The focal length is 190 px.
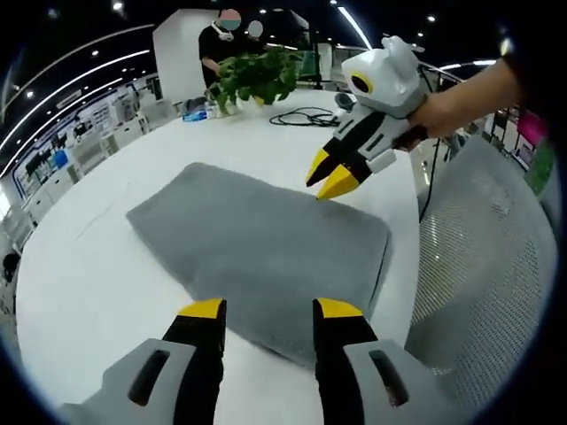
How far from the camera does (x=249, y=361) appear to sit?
0.124m

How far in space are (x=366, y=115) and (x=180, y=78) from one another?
3.495 meters

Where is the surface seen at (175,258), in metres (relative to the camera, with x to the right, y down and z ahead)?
(-0.129, 0.054, 0.208)

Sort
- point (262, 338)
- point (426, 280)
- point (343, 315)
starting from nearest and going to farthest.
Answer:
1. point (343, 315)
2. point (262, 338)
3. point (426, 280)

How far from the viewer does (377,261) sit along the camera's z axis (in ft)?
0.614

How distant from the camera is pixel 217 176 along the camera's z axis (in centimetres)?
34.1

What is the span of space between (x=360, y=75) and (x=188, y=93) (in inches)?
130.08

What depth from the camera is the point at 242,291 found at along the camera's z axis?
17.7cm

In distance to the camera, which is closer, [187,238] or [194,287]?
[194,287]

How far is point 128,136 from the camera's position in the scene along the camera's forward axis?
1739 millimetres

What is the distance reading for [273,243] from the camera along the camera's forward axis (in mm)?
221

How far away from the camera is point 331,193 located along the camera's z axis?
0.202 metres

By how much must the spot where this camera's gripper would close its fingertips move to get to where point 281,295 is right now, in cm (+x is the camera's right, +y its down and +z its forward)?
(0.6, 2.8, 4.8)

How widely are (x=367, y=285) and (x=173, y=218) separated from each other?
0.922ft

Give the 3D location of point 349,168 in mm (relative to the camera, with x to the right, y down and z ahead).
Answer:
(76, -49, 184)

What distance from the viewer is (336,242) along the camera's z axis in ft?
0.705

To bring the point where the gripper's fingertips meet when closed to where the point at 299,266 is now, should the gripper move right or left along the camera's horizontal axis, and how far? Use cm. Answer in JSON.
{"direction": "right", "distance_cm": 2.5}

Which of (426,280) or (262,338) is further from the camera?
(426,280)

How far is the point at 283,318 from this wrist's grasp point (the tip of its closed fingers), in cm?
5.4

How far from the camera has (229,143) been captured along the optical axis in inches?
18.39

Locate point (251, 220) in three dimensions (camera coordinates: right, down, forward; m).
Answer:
(-0.035, 0.007, 0.249)

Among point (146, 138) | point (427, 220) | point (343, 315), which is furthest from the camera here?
point (146, 138)

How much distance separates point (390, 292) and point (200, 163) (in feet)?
1.391

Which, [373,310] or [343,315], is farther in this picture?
[373,310]

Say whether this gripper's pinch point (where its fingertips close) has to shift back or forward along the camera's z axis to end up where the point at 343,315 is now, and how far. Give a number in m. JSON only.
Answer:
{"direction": "back", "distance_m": 0.036}

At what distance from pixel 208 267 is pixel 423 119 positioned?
0.297 meters
